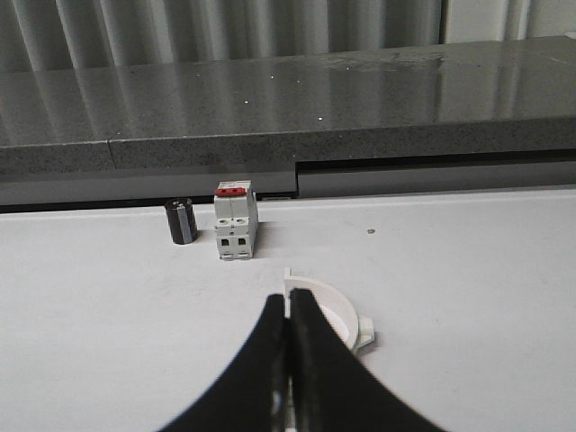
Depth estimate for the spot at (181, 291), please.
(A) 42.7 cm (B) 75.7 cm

A

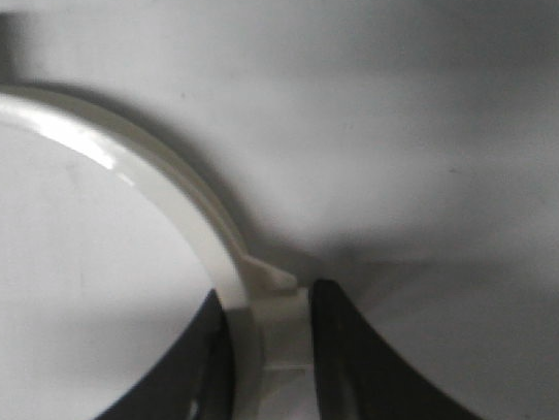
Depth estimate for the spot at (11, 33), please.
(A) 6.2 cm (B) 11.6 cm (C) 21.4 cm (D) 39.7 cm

B

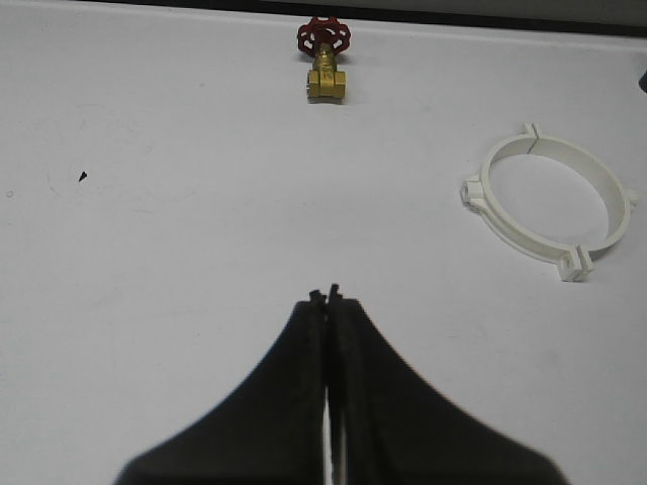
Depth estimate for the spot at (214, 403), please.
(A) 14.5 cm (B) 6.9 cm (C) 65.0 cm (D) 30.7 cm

D

